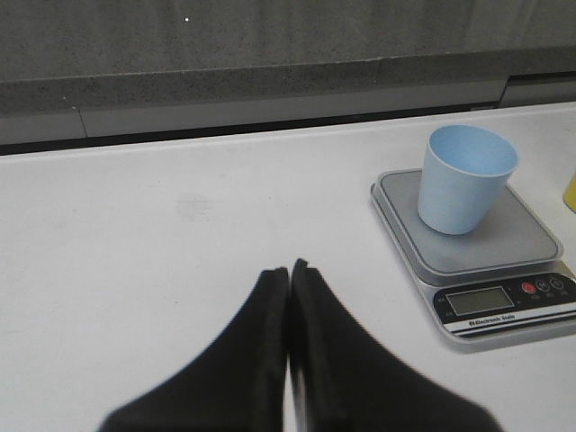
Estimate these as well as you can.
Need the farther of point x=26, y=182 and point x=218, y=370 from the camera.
Point x=26, y=182
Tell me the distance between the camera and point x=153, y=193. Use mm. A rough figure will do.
503 millimetres
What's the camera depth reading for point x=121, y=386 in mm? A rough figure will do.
339 millimetres
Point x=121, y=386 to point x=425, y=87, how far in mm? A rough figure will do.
528 millimetres
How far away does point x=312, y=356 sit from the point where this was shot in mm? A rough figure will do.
78 millimetres
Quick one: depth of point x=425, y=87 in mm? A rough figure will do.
631 millimetres
